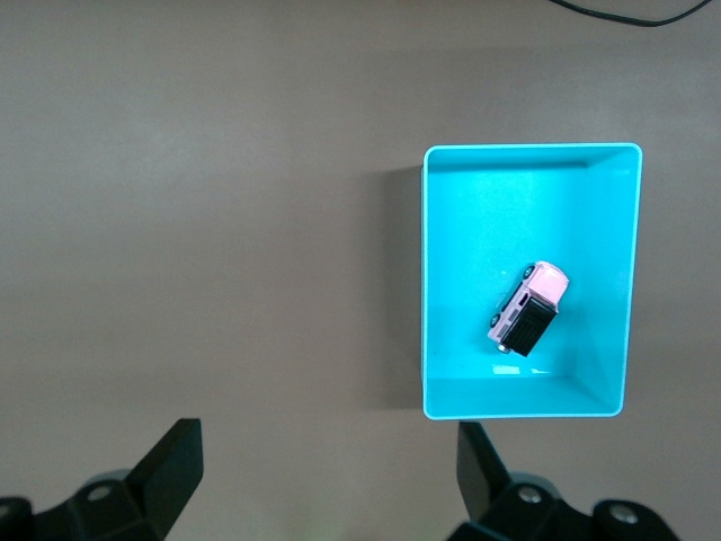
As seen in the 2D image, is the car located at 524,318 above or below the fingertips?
above

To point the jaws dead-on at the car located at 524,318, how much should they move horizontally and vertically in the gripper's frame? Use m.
0.205 metres right, 0.036 metres down

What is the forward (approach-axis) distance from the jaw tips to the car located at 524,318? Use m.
0.348 metres

